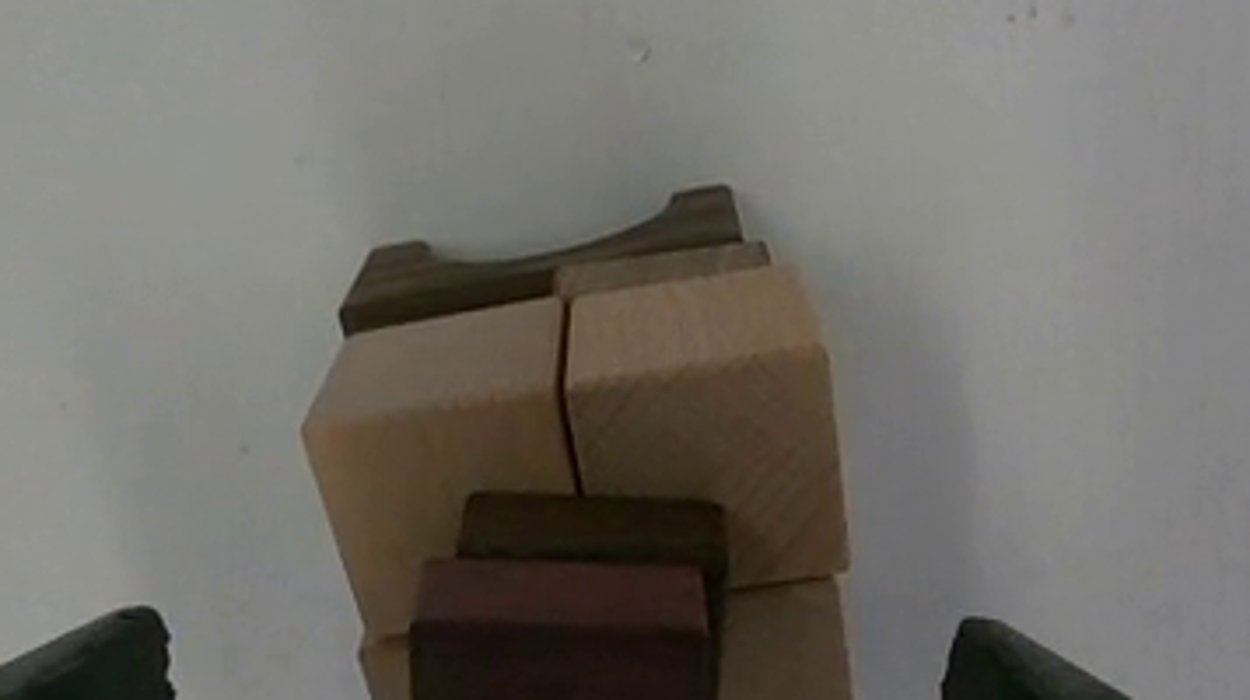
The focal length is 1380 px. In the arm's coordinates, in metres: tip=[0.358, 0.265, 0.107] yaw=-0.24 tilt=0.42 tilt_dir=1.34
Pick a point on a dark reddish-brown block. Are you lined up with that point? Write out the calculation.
Dark reddish-brown block: pixel (561, 680)
Where the gripper would land: (552, 642)
Error right in the image ≈ 0.002 m
Error up in the image ≈ 0.000 m
Image right, in the arm's axes = (cos(yaw), sin(yaw)) = (cos(-0.24), sin(-0.24)) = (0.971, -0.238)
Image up, in the arm's axes = (-sin(yaw), cos(yaw)) = (0.238, 0.971)
Move = error right × image right + error up × image up = 0.002 × (0.971, -0.238) + 0.000 × (0.238, 0.971) = (0.002, 0.000) m
New position = tip + move = (0.358, 0.265) + (0.002, 0.000) = (0.360, 0.265) m
Length of the move = √(0.002² + 0.000²) = 0.002 m
Lined up (within 0.02 m)? 0.002 < 0.02, so yes
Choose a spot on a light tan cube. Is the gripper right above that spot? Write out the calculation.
Light tan cube: pixel (695, 376)
Where the gripper would land: (552, 642)
Error right in the image ≈ 0.016 m
Error up in the image ≈ 0.024 m
Image right, in the arm's axes = (cos(yaw), sin(yaw)) = (cos(-0.24), sin(-0.24)) = (0.971, -0.238)
Image up, in the arm's axes = (-sin(yaw), cos(yaw)) = (0.238, 0.971)
Move = error right × image right + error up × image up = 0.016 × (0.971, -0.238) + 0.024 × (0.238, 0.971) = (0.021, 0.019) m
New position = tip + move = (0.358, 0.265) + (0.021, 0.019) = (0.379, 0.284) m
Length of the move = √(0.021² + 0.019²) = 0.028 m
Lined up (within 0.02 m)? 0.028 ≥ 0.02, so no
